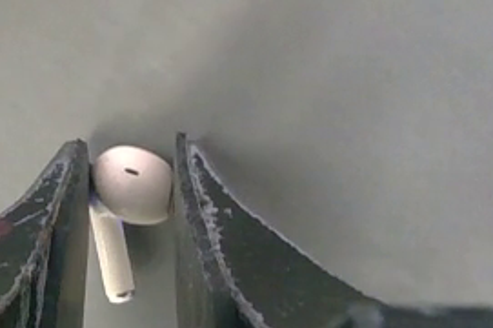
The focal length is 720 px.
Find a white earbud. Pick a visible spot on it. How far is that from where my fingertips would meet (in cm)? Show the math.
Where the fingertips would meet: pixel (134, 157), depth ≈ 14.9 cm
White earbud: pixel (130, 177), depth ≈ 14.4 cm
Forward = object depth - fingertip depth = 14.4 - 14.9 = -0.5 cm
Right of the fingertips ≈ -0.1 cm
Down from the fingertips ≈ 0.3 cm
Distance = √(forward² + right² + down²) = √((-0.5)² + (-0.1)² + 0.3²) = 0.6 cm
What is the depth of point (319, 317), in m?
0.067
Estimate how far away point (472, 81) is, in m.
0.139
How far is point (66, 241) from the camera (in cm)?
9.8
